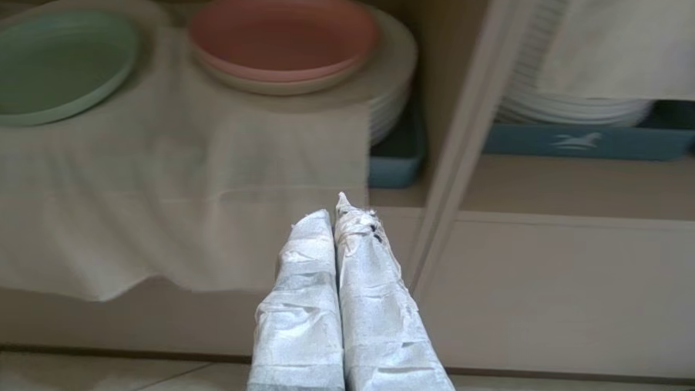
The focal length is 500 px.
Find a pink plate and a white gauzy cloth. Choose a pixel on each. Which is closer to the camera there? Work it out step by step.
Pink plate: pixel (271, 34), depth: about 55.1 cm
White gauzy cloth: pixel (669, 34), depth: about 42.3 cm
Depths: 42.3 < 55.1
Answer: white gauzy cloth
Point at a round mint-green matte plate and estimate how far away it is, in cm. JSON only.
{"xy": [52, 65], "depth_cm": 53.0}
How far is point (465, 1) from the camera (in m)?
0.39
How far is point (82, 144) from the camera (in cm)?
47.4
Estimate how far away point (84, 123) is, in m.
0.48
